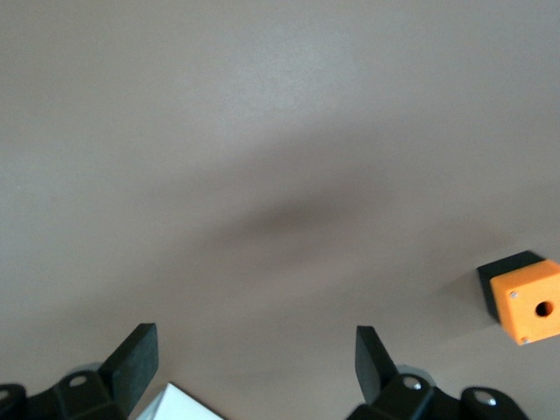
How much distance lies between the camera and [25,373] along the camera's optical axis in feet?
1.592

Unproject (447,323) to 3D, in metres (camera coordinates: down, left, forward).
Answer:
(0.154, -0.227, 0.462)

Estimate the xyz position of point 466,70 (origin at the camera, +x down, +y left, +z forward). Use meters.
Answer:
(-0.157, -0.206, 0.374)

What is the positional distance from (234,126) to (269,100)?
5.0cm

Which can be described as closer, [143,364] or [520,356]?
[143,364]

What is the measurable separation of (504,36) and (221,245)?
401 mm

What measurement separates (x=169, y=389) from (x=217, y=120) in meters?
0.378

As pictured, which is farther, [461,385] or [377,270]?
[461,385]

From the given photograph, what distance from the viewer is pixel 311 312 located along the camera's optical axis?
17.99 inches

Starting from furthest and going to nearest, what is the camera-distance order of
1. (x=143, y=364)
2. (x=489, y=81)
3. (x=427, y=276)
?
(x=427, y=276), (x=489, y=81), (x=143, y=364)

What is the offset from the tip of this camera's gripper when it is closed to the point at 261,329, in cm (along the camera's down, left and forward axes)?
(10.3, 1.8, 30.1)

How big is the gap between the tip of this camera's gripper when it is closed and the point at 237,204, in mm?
266

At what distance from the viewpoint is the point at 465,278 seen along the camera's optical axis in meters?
0.443

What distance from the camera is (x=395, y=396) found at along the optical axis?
9.9cm

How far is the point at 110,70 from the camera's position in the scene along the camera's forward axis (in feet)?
1.234

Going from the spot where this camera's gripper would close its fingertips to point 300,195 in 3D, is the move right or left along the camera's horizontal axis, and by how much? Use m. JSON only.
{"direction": "right", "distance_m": 0.033}

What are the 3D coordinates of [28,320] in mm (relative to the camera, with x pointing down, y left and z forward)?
(151, 350, 462)

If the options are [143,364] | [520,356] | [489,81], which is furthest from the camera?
[520,356]

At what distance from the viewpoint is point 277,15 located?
0.361m

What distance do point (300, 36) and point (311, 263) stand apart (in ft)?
0.881

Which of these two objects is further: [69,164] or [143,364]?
[69,164]

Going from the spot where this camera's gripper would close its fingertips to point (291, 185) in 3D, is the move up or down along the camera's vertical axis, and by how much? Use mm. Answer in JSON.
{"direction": "up", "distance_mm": 92}

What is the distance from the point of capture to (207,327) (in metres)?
0.464

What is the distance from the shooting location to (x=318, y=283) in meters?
0.446

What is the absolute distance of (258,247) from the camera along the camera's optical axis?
0.432 m

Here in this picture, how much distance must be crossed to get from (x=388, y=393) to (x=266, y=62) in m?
0.353

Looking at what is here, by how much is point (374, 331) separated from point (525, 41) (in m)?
0.399
